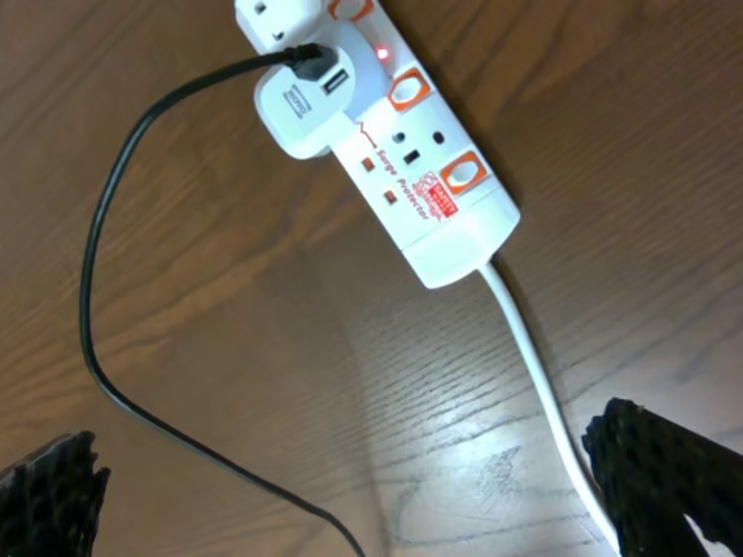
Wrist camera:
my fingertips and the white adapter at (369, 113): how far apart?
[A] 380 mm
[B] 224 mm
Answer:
B
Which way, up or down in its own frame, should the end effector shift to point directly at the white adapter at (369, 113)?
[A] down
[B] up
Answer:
B
